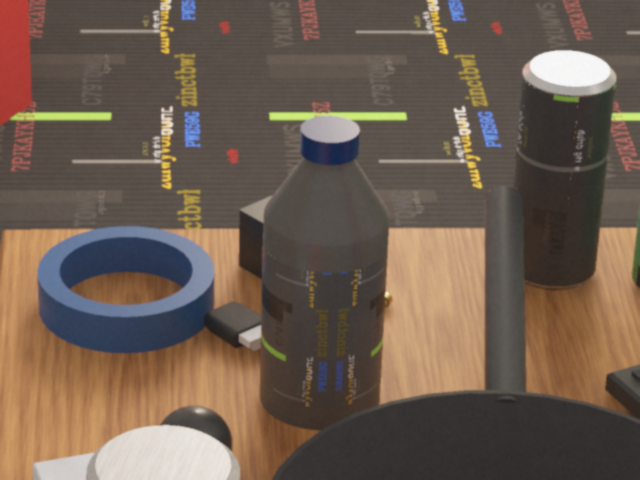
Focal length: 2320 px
Prompt: How distant is the plug @ <235, 325> from the can @ <563, 165>?
Response: Best guess: 21 cm.

Prompt: So how far away from us is the can @ <563, 165> in this picture?
Response: 132 cm.

Prompt: What is the distance between the camera and the bottle @ <323, 283>?
Response: About 119 cm.

